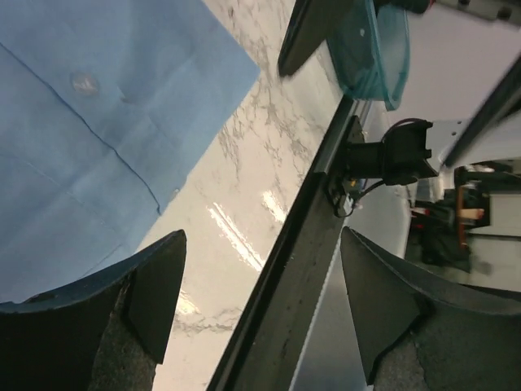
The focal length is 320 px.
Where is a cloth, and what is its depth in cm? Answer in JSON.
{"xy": [120, 90], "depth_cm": 22.3}
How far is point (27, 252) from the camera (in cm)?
17.8
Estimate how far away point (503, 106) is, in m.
0.125
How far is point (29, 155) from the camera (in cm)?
17.9
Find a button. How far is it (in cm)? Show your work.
Location: (85, 85)
Endpoints: (85, 72), (85, 95)
Size in the image = 95 - 72 = 23 px
Physical size: about 1.5 cm
Distance from the camera = focal length * physical size / size in the image = 320 * 1.5 / 23 = 20.9 cm
